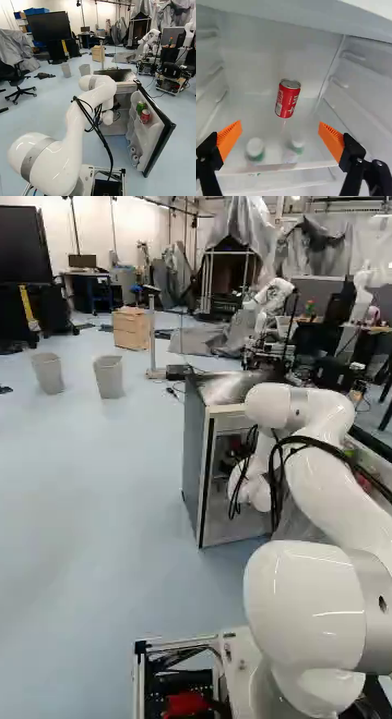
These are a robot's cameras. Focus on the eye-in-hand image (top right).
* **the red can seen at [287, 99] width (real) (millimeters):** 54
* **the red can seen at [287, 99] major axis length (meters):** 0.114
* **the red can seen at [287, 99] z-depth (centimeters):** 25.4
